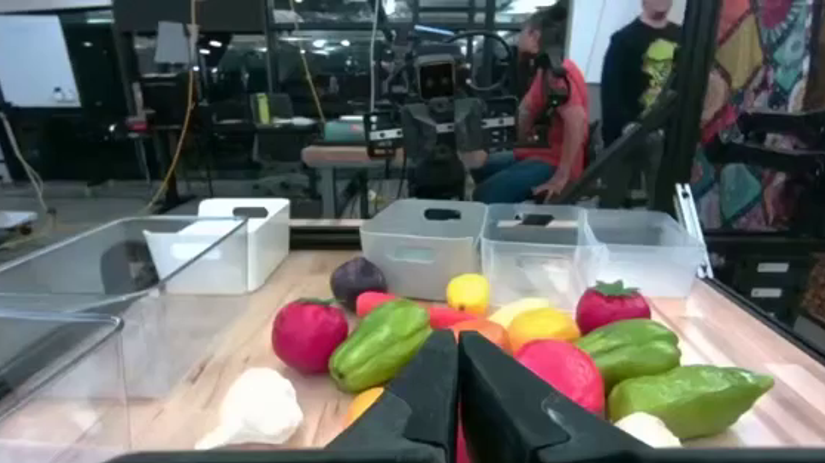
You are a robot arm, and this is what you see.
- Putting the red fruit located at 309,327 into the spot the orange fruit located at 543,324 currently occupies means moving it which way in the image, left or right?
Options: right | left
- right
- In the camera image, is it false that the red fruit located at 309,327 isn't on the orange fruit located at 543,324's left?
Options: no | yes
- yes
